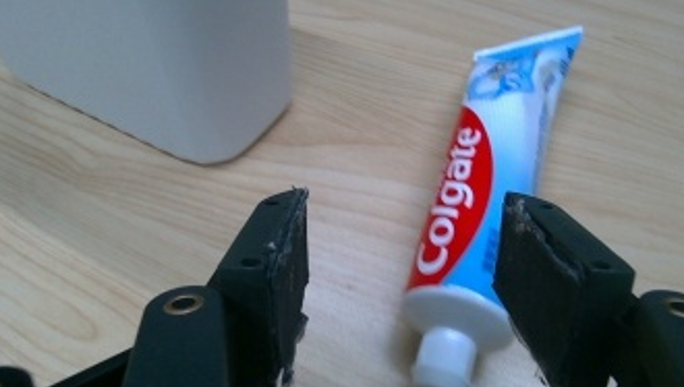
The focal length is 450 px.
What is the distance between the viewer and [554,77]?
209 millimetres

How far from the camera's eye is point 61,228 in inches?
7.34

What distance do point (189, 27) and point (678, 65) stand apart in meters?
0.29

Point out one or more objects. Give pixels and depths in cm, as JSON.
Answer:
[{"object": "smooth grey bin", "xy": [135, 46], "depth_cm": 15.9}, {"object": "glossy toothpaste tube", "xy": [477, 201], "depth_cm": 15.1}]

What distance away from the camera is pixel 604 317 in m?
0.07

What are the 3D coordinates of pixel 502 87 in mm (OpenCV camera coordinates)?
(70, -46, 195)

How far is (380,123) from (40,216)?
155mm

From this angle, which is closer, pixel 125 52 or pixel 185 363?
pixel 185 363

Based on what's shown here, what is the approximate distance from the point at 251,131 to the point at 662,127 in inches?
8.46

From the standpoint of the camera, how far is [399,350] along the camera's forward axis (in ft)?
0.51

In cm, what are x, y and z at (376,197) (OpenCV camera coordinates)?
(1.5, 0.2, 20.0)

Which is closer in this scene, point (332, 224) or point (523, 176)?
point (523, 176)

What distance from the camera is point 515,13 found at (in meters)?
0.30

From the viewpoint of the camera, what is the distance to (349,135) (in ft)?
0.73

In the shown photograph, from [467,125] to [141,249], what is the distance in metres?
0.14

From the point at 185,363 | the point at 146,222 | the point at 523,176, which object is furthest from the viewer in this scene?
the point at 146,222

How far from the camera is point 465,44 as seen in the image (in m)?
0.28

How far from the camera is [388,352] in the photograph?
0.16 metres
